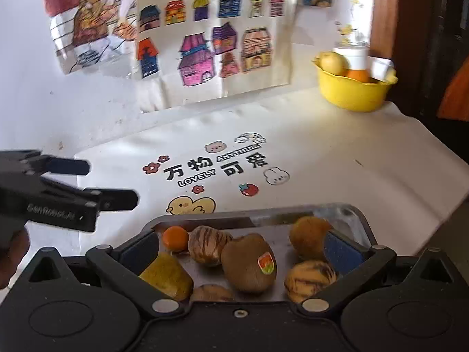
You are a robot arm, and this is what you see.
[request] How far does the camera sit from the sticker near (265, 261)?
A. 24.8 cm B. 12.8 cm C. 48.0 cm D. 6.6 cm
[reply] A
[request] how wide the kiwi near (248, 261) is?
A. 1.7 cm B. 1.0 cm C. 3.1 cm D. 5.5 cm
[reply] D
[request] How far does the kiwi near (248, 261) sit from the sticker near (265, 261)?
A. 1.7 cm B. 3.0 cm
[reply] A
